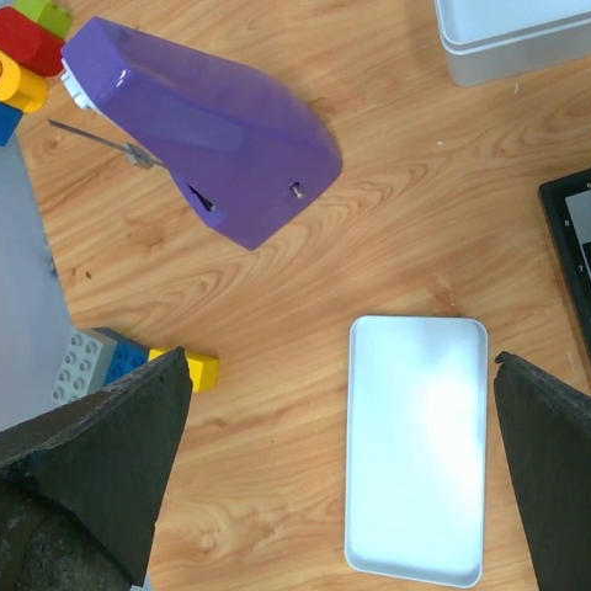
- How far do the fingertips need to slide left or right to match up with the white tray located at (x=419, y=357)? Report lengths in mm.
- Compared with the fingertips, the white tray located at (x=419, y=357) sits off to the side by 54 millimetres right.
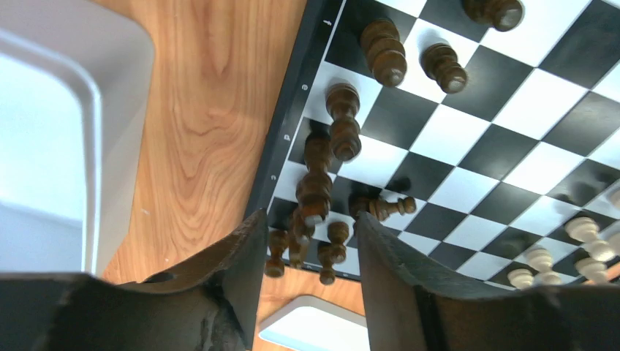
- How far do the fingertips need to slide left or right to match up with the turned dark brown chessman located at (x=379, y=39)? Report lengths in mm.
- Compared with the fingertips, the turned dark brown chessman located at (x=379, y=39) sits off to the side by 27 millimetres right.
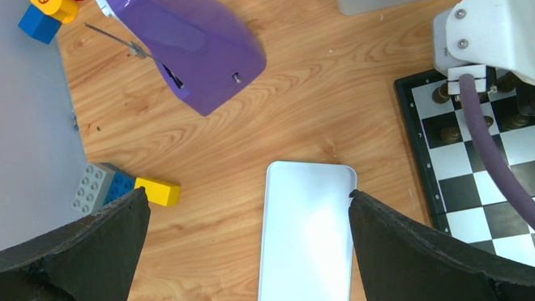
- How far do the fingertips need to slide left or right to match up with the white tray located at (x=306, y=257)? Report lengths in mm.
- Compared with the fingertips, the white tray located at (x=306, y=257) sits off to the side by 63 millimetres right.
